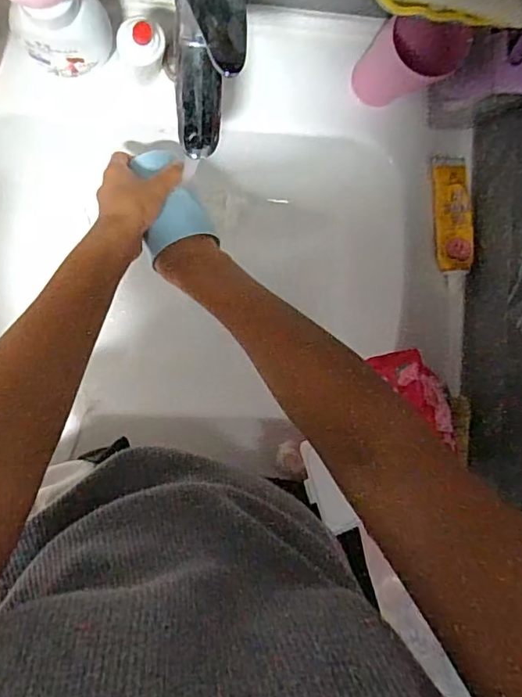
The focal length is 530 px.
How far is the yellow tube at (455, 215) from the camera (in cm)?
54.8
